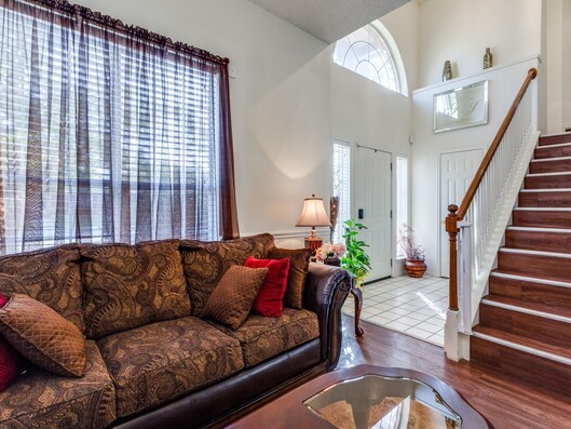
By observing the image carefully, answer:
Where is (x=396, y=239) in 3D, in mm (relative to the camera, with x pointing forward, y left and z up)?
(5231, -1823, -404)

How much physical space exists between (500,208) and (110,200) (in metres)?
3.41

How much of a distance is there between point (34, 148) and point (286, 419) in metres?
2.02

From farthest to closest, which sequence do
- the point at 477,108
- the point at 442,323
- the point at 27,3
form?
the point at 477,108 → the point at 442,323 → the point at 27,3

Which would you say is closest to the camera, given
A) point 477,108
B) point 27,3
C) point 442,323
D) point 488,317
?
point 27,3

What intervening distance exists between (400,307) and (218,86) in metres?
3.00

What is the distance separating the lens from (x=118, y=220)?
225 cm

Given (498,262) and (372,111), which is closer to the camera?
(498,262)

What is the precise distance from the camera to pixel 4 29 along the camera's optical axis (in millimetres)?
1860

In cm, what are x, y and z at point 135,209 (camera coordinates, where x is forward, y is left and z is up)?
(231, 105, 4)

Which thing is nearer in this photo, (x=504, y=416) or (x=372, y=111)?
(x=504, y=416)

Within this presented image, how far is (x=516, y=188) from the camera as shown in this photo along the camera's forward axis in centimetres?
328

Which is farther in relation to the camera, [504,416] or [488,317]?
[488,317]

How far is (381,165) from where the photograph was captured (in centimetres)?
492

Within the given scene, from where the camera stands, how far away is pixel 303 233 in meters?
3.47

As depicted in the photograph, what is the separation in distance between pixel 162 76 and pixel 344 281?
79.4 inches

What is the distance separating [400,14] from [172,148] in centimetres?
472

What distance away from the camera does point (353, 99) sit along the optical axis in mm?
4448

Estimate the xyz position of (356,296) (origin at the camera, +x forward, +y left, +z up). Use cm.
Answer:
(275, -61, -70)

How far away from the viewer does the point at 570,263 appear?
8.04 ft

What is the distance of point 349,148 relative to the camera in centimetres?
441

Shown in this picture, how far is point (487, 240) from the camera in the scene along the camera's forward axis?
285 cm

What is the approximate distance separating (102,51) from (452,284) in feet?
9.88
